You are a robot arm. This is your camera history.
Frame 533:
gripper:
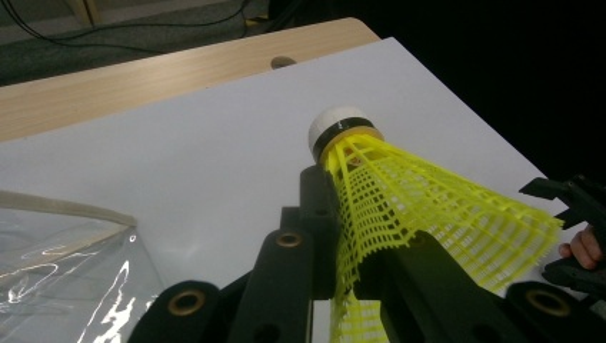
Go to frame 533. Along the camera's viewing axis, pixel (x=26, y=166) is 30.7 centimeters out.
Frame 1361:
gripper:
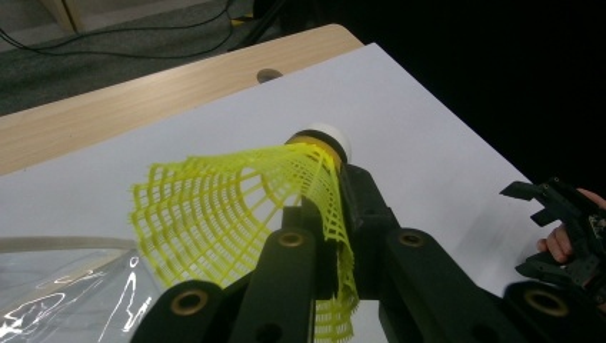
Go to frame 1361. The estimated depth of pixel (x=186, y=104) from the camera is 46.0 centimeters.
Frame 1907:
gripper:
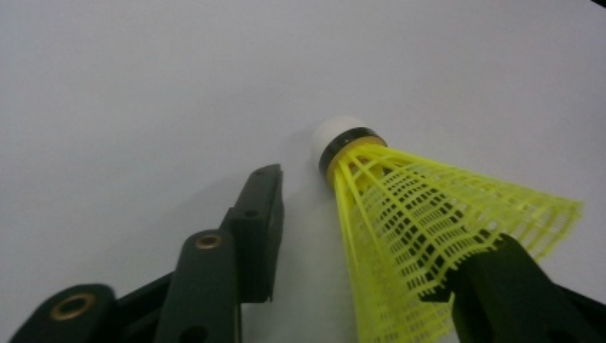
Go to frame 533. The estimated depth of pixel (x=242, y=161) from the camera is 37.4 centimeters.
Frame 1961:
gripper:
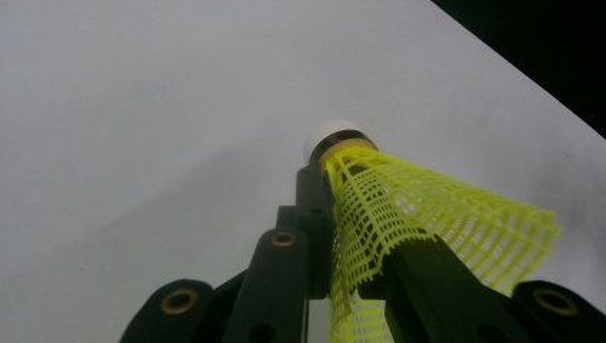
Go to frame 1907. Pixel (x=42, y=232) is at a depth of 10.4 centimeters.
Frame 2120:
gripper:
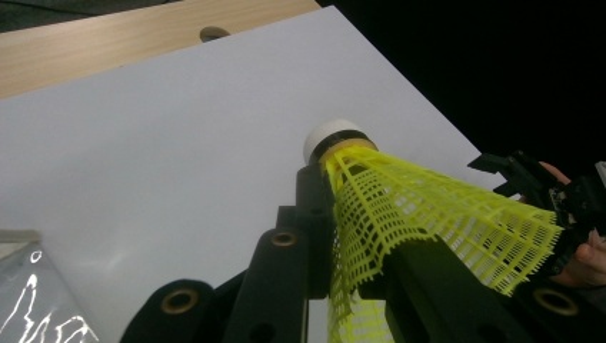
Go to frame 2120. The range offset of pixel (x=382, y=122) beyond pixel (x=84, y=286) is 22.7 centimeters.
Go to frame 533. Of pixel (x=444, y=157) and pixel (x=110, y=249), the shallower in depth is pixel (x=110, y=249).
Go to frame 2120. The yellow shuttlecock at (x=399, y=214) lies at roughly 7.9 centimeters from the camera.
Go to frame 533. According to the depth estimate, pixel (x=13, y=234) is 27.4 centimeters from the camera.
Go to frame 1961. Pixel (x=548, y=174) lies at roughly 27.2 centimeters from the camera.
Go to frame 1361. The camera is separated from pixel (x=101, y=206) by 33.7 centimeters.
